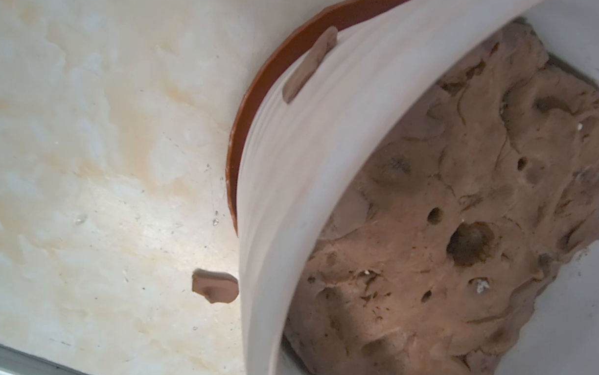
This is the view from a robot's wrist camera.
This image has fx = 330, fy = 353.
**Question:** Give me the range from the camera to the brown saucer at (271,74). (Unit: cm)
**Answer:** 20.7 cm

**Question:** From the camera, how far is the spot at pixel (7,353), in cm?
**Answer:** 24.1 cm

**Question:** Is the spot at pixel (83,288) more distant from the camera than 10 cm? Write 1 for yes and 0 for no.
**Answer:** 1

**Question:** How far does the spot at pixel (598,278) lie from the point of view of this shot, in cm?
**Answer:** 15.9 cm

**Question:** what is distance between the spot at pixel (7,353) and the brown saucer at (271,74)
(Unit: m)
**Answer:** 0.274 m

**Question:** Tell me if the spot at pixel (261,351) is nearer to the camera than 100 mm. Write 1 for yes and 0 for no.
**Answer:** 1

